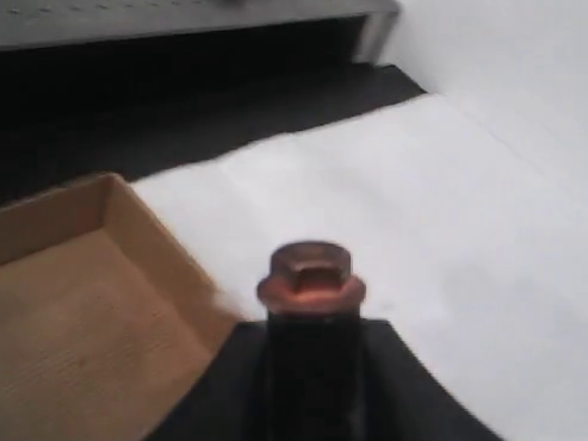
(1) Estimate depth: the surface at (90, 422). Round it.
Solution: about 34 cm
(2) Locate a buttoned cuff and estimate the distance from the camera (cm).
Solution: buttoned cuff not visible
(3) Please tell me the depth of the surface at (302, 206) as seen from the camera. Round it.
Solution: about 53 cm
(4) Checking: how far is the bolt from my camera right now? Round it.
Solution: about 10 cm
